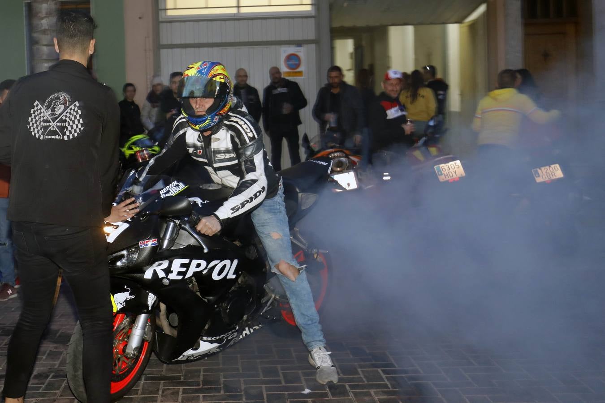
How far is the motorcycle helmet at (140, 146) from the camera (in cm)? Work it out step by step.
Opposite edges: (120, 149), (157, 142)
Physical size ≈ 27.1 cm
Size in the image = √((157 − 120)² + (149 − 142)²) = 38 px
Focal length ≈ 730 px
Distance = focal length × physical size / size in the image = 730 × 27.1 / 38 = 520.6 cm
